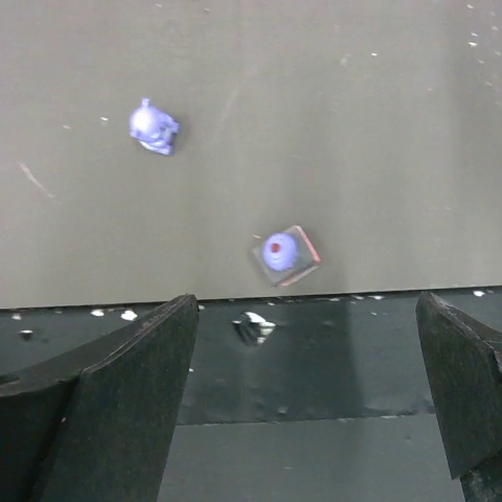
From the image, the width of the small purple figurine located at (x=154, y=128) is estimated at 2.4 cm.
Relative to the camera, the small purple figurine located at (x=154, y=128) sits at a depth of 20.3 cm.
